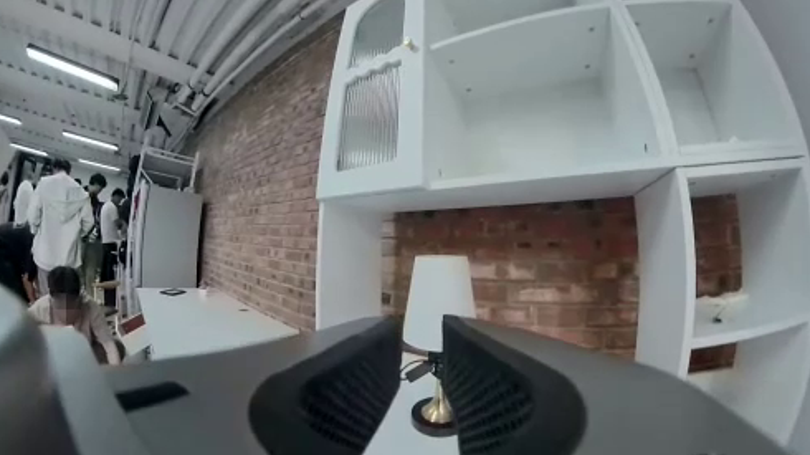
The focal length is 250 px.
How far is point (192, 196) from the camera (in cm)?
180.2
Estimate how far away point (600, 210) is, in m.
0.565
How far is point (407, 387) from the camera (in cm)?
59.0
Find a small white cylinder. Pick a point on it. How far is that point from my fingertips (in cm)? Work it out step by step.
Where the fingertips would meet: at (407, 310), depth ≈ 10.7 cm
Small white cylinder: at (442, 288), depth ≈ 45.9 cm
Forward = object depth - fingertip depth = 45.9 - 10.7 = 35.2 cm
Right of the fingertips ≈ 4.3 cm
Down from the fingertips ≈ 13.0 cm
Total distance = √(forward² + right² + down²) = √(35.2² + 4.3² + 13.0²) = 37.8 cm
